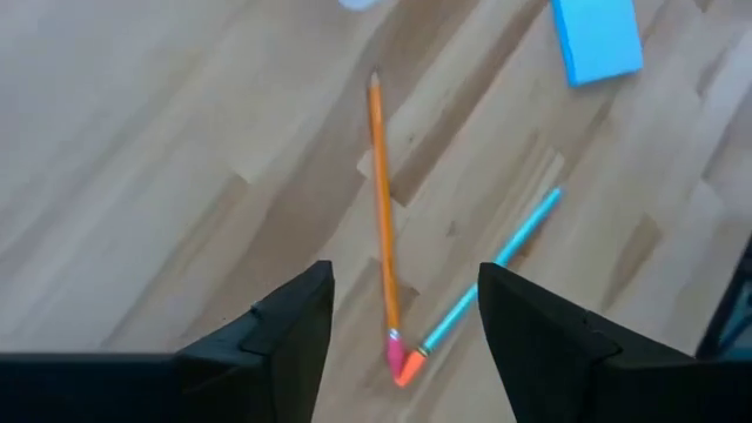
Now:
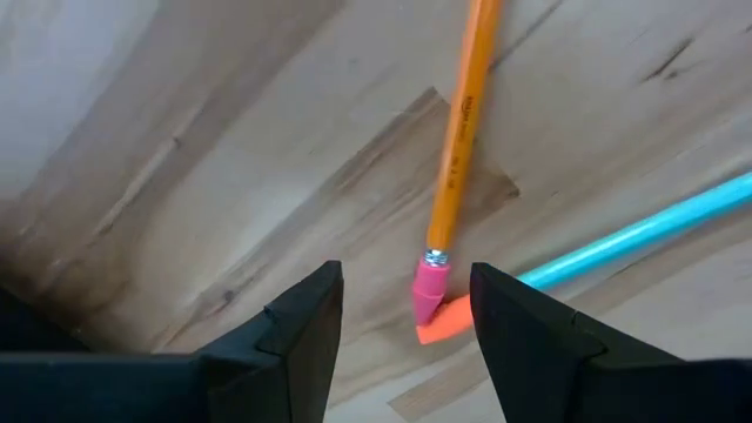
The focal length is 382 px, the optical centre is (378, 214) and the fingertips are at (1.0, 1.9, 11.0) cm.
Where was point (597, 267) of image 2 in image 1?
[457, 321]
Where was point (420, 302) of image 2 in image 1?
[393, 363]
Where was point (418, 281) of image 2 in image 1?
[389, 350]
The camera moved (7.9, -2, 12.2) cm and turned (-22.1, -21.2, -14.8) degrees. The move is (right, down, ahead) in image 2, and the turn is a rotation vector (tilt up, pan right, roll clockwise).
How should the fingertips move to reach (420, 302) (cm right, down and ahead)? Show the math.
Match in image 1: (393, 363)
Lens distortion: small
With the camera's turn undone = (393, 363) rotated by (22.1, 21.2, 14.8) degrees = (516, 231)
Parallax in x = 516 - 420 = 96 px
Pixels from centre = 516 - 378 = 138 px
Depth = (focal length * move right - pixels from centre * move ahead) / parallax = (382 * 7.9 - 138 * 12.2) / 96 = (3017.8 - 1683.6) / 96 = 1334.2 / 96 = 13.9 cm
Right of the camera = (x - centre x) * depth / focal length = (420 - 378) * 13.9 / 382 = 1.5 cm
Down from the camera = (y - centre y) * depth / focal length = (302 - 214) * 13.9 / 382 = 3.2 cm
Offset = (right, down, depth) - fingertips = (1.5, 3.2, 13.9) - (1.0, 1.9, 11.0) = (0.5, 1.3, 2.9) cm
If I closed now, would that point be between the fingertips? no
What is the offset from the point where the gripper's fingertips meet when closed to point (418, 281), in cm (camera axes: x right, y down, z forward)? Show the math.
Match in image 1: (389, 350)
Lens distortion: small
With the camera's turn undone = (389, 350) rotated by (22.1, 21.2, 14.8) degrees = (516, 218)
Parallax in x = 516 - 418 = 98 px
Pixels from centre = 516 - 378 = 138 px
Depth = (focal length * move right - pixels from centre * move ahead) / parallax = (382 * 7.9 - 138 * 12.2) / 98 = (3017.8 - 1683.6) / 98 = 1334.2 / 98 = 13.6 cm
Right of the camera = (x - centre x) * depth / focal length = (418 - 378) * 13.6 / 382 = 1.4 cm
Down from the camera = (y - centre y) * depth / focal length = (281 - 214) * 13.6 / 382 = 2.4 cm
Offset = (right, down, depth) - fingertips = (1.4, 2.4, 13.6) - (1.0, 1.9, 11.0) = (0.4, 0.5, 2.6) cm
If I closed now, would that point be between the fingertips? no
